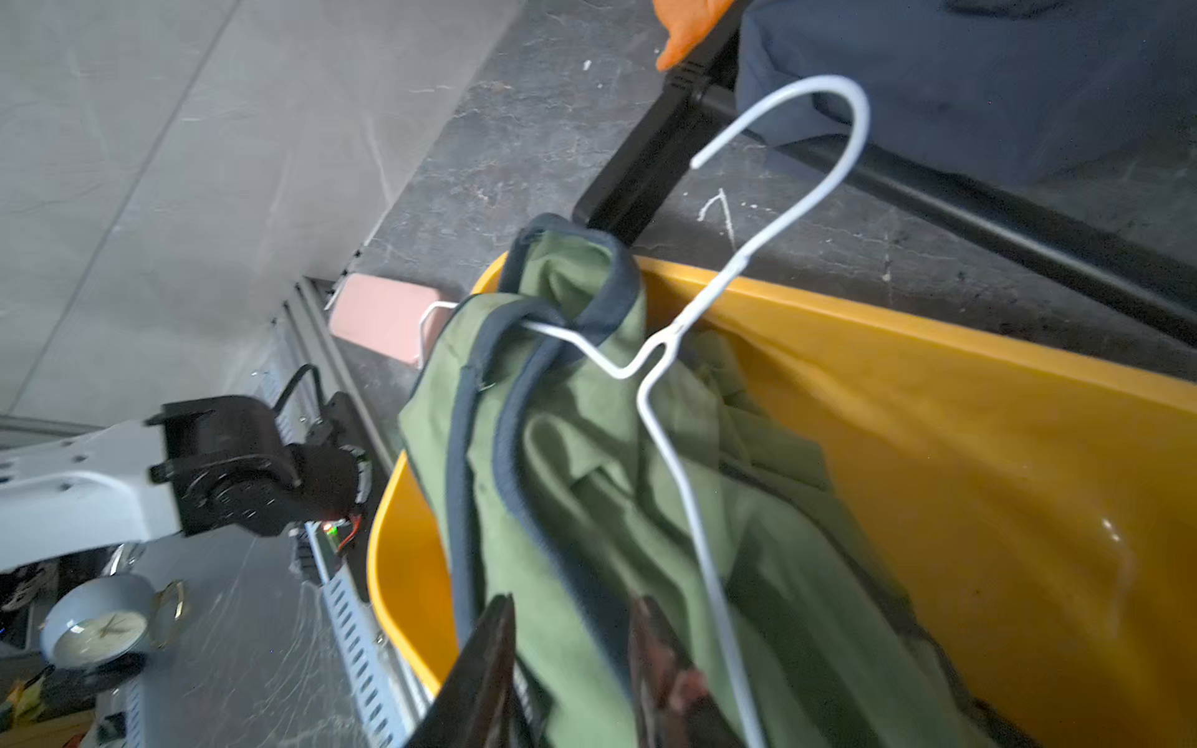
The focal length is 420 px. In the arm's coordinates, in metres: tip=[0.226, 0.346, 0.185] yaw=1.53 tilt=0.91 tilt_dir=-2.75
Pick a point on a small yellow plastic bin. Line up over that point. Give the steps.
Small yellow plastic bin: pixel (1012, 455)
Going straight down, the gripper lands at: (646, 591)
Error right in the image ≈ 0.127 m
Error up in the image ≈ 0.047 m
Image right, in the arm's axes = (cos(yaw), sin(yaw)) = (cos(1.53), sin(1.53)) = (0.041, 0.999)
Image up, in the arm's axes = (-sin(yaw), cos(yaw)) = (-0.999, 0.041)
Move = error right × image right + error up × image up = 0.127 × (0.041, 0.999) + 0.047 × (-0.999, 0.041) = (-0.042, 0.129) m
Goal = tip + move = (0.226, 0.346) + (-0.042, 0.129) = (0.184, 0.475) m
Distance to move = √((-0.042)² + 0.129²) = 0.136 m
Lined up to begin with (within 0.02 m)? 0.136 ≥ 0.02, so no
